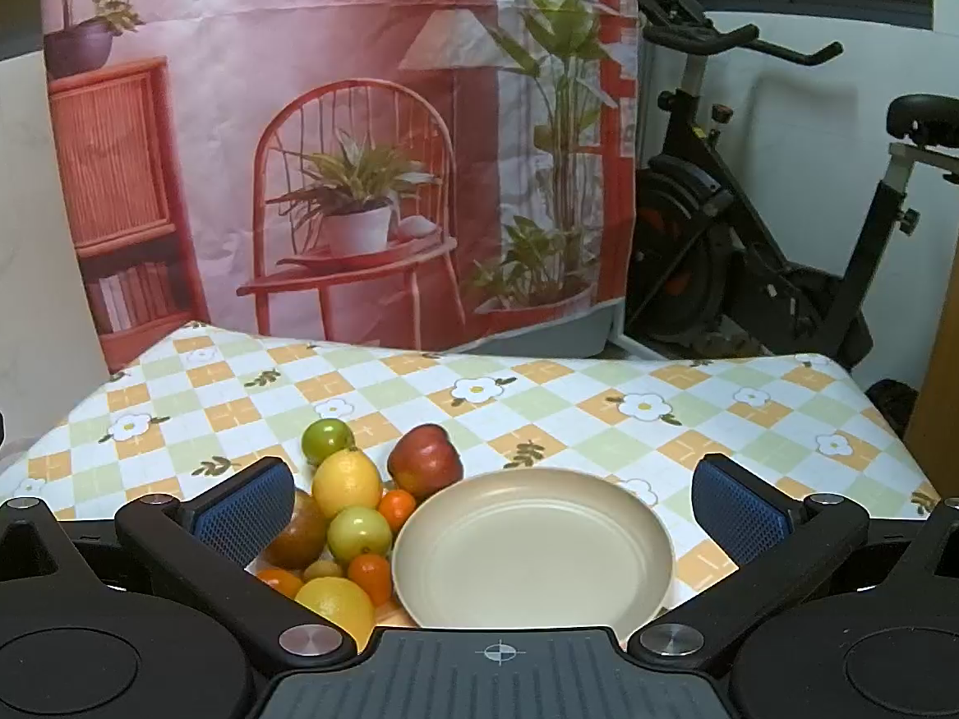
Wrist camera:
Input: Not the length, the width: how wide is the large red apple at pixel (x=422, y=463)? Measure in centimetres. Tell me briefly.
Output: Around 5 cm, I'd say.
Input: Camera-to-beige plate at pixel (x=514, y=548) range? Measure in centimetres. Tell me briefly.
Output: Somewhere near 43 cm.
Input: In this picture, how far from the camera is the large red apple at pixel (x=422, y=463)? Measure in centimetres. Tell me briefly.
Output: Maybe 47 cm.
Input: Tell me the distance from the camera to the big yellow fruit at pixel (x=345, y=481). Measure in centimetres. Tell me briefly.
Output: About 44 cm from the camera.
